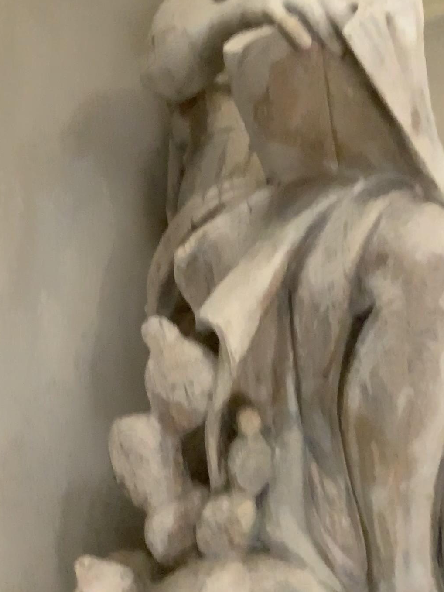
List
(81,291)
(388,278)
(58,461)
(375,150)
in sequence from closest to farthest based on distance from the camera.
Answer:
1. (388,278)
2. (375,150)
3. (58,461)
4. (81,291)

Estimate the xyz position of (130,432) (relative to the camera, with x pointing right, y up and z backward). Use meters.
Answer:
(-0.20, -0.30, -1.55)

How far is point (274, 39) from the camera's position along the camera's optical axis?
1.50 m

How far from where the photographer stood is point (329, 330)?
1439mm

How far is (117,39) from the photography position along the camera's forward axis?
3073 mm

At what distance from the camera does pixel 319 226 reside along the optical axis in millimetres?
1508

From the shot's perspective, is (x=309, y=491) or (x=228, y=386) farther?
(x=309, y=491)

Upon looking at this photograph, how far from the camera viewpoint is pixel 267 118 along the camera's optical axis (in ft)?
5.40

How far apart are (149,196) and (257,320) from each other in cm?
142

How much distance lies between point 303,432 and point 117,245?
3.94 ft

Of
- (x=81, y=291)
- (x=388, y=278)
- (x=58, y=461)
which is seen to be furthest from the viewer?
(x=81, y=291)

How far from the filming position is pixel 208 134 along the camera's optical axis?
7.43 feet

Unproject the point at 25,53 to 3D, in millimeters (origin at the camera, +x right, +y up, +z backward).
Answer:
(-659, 815, -2405)

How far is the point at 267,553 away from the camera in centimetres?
144

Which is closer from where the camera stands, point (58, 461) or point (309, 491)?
point (309, 491)

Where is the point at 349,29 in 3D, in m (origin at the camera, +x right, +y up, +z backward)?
(0.24, 0.51, -1.36)

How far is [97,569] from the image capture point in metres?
1.52

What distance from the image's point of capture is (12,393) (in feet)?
6.09

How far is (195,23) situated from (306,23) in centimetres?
69

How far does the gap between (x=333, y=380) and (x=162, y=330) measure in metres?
0.38

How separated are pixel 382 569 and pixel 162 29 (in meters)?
1.57

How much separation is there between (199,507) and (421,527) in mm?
479

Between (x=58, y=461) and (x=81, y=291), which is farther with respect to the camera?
(x=81, y=291)
